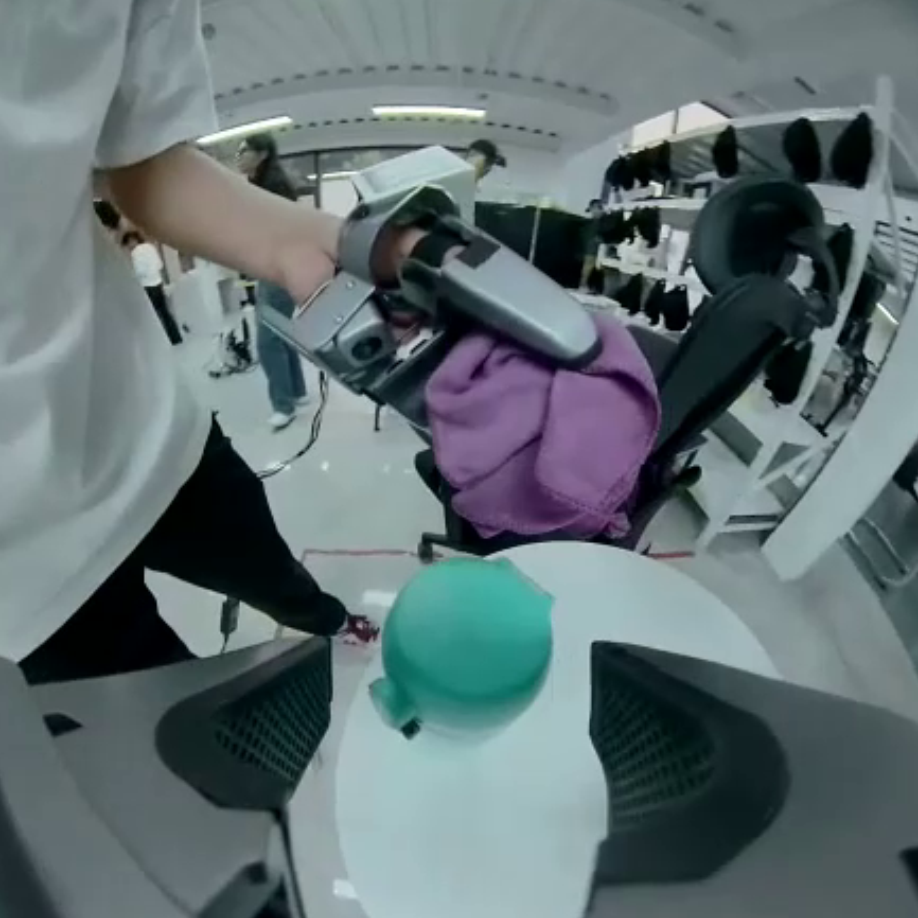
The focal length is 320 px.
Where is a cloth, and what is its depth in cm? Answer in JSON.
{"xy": [507, 401], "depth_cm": 14.9}
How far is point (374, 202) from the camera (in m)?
0.14
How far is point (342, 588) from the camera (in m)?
1.15
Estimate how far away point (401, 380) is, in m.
0.19
